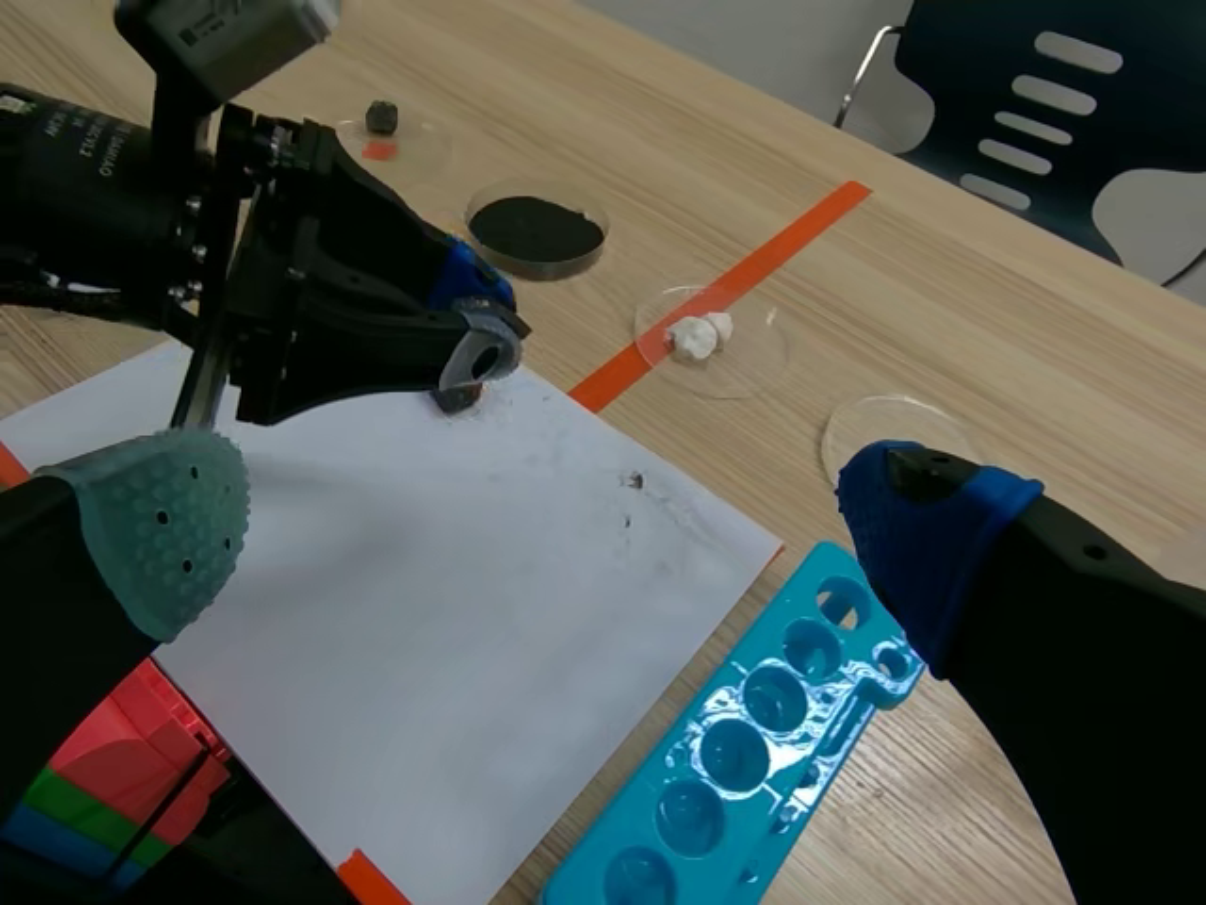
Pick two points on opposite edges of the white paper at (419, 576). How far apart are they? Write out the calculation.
Actual span ≈ 21.4 cm
Edge pixels: (257, 776), (566, 397)
Span in the image = √((566 − 257)² + (776 − 397)²) = 489 px
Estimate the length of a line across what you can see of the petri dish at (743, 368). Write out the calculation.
Actual span ≈ 9.0 cm
Edge pixels: (634, 333), (788, 352)
Span in the image = √((788 − 634)² + (352 − 333)²) = 155 px
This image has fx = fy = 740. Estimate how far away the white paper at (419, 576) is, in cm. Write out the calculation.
Distance = focal length × actual span ÷ span in the image = 740 × 21.4 ÷ 489 = 32.4 cm
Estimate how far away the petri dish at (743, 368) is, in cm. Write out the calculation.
Distance = focal length × actual span ÷ span in the image = 740 × 9.0 ÷ 155 = 43.0 cm
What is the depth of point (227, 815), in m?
0.250
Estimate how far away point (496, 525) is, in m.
0.333
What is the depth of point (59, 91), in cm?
50.0
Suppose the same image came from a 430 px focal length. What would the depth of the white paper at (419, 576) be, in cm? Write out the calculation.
Distance = focal length × actual span ÷ span in the image = 430 × 21.4 ÷ 489 = 18.8 cm
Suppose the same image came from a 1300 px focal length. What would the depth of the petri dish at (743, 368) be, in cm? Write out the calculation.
Distance = focal length × actual span ÷ span in the image = 1300 × 9.0 ÷ 155 = 75.5 cm
